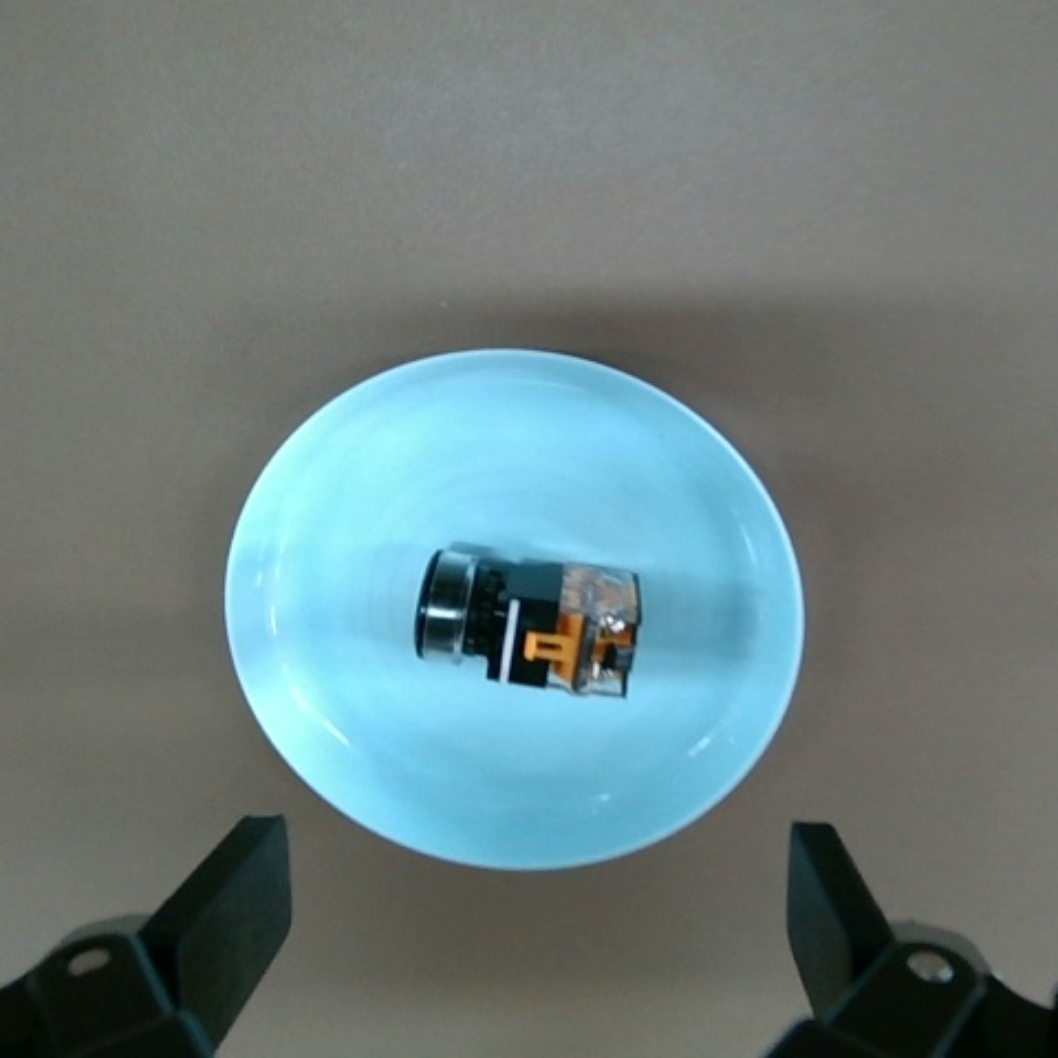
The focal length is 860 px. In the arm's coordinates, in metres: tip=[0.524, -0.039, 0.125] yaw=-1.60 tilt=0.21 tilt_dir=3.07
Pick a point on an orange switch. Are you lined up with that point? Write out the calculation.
Orange switch: at (534, 624)
Where the gripper would land: (565, 630)
Offset right in the picture ≈ -0.009 m
Offset up in the picture ≈ 0.002 m
Picture right, in the arm's axes = (cos(yaw), sin(yaw)) = (cos(-1.60), sin(-1.60)) = (-0.029, -1.000)
Picture up, in the arm's axes = (-sin(yaw), cos(yaw)) = (1.000, -0.029)
Move = offset right × picture right + offset up × picture up = -0.009 × (-0.029, -1.000) + 0.002 × (1.000, -0.029) = (0.002, 0.009) m
Target = tip + move = (0.524, -0.039) + (0.002, 0.009) = (0.526, -0.030) m
Length of the move = √(0.002² + 0.009²) = 0.009 m
Lined up (within 0.02 m)? 0.009 < 0.02, so yes
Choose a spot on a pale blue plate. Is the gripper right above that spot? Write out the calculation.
Pale blue plate: at (358, 554)
Where the gripper would land: (565, 630)
Offset right in the picture ≈ -0.069 m
Offset up in the picture ≈ 0.013 m
Picture right, in the arm's axes = (cos(yaw), sin(yaw)) = (cos(-1.60), sin(-1.60)) = (-0.029, -1.000)
Picture up, in the arm's axes = (-sin(yaw), cos(yaw)) = (1.000, -0.029)
Move = offset right × picture right + offset up × picture up = -0.069 × (-0.029, -1.000) + 0.013 × (1.000, -0.029) = (0.015, 0.069) m
Target = tip + move = (0.524, -0.039) + (0.015, 0.069) = (0.539, 0.030) m
Length of the move = √(0.015² + 0.069²) = 0.071 m
Lined up (within 0.02 m)? 0.071 ≥ 0.02, so no
